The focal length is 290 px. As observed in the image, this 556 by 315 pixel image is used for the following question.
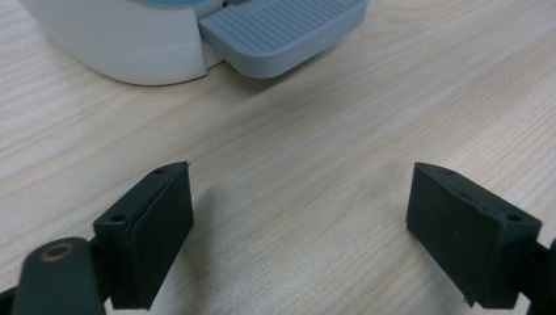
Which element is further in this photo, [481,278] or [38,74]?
[38,74]

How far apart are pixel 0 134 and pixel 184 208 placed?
0.103 metres

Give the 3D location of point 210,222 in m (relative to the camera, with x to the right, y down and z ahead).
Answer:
(-0.025, 0.024, 0.105)

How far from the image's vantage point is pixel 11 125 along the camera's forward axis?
4.87 inches

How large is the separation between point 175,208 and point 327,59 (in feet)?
0.363

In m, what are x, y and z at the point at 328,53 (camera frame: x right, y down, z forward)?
(0.027, -0.056, 0.151)

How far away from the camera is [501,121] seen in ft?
0.431

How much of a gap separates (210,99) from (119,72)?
4.3cm

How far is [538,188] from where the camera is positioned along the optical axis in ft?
0.379

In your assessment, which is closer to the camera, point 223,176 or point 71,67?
point 223,176

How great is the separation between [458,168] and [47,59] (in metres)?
0.203

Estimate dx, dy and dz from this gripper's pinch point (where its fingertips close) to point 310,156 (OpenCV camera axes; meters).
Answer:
(0.004, -0.008, 0.006)

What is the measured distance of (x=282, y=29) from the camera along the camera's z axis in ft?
0.371

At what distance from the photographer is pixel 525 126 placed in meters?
0.130

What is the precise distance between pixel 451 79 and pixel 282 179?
0.340 feet

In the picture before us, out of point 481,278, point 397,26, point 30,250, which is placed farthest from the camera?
point 397,26

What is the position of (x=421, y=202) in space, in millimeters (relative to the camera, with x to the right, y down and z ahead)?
(43, 13, 84)

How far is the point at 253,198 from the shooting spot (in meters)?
0.110

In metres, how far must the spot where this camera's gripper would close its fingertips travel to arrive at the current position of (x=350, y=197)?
0.021

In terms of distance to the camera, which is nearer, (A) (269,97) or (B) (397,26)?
(A) (269,97)

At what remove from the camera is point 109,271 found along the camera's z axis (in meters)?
0.061

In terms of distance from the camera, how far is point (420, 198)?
0.279 ft

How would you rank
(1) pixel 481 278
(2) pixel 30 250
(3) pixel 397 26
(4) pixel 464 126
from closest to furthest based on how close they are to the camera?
(1) pixel 481 278
(2) pixel 30 250
(4) pixel 464 126
(3) pixel 397 26

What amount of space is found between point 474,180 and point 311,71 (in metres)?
0.088

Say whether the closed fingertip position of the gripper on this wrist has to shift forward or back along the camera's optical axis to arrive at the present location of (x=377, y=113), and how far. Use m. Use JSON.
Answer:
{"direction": "forward", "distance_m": 0.018}

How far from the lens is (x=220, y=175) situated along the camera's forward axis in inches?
4.51

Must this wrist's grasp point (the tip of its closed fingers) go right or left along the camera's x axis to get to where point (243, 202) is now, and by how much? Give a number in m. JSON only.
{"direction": "left", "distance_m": 0.023}
